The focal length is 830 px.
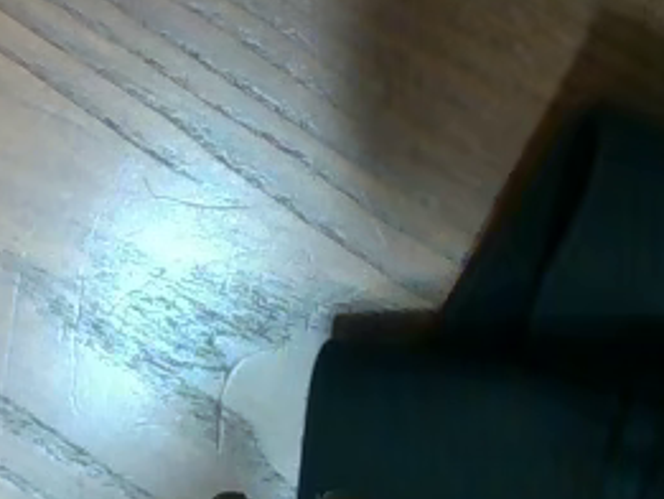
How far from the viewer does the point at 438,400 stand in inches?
6.62

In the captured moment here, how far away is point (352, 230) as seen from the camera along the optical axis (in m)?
0.18

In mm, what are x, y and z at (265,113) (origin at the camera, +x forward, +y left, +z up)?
(169, 14, 28)

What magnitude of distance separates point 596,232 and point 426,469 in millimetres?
58

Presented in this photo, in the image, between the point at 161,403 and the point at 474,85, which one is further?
the point at 161,403

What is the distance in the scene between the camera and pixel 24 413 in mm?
190

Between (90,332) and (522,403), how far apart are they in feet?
0.31

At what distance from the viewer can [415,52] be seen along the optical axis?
0.17 metres

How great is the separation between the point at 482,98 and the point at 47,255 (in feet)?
0.32

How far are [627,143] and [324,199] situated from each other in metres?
0.06

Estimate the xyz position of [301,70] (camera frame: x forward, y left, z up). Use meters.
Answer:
(0.167, 0.006, 0.036)

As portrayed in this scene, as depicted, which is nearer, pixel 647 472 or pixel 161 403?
pixel 647 472

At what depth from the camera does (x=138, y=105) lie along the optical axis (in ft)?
0.56

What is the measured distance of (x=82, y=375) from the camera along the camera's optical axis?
0.19 meters

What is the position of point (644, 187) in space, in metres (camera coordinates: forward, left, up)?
(0.158, -0.058, 0.012)

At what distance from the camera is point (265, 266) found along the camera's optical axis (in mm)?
178

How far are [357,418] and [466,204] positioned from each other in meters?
0.05

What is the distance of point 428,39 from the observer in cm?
16.4

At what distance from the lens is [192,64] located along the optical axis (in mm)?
167

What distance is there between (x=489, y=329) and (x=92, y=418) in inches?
3.65

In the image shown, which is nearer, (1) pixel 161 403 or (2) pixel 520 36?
(2) pixel 520 36
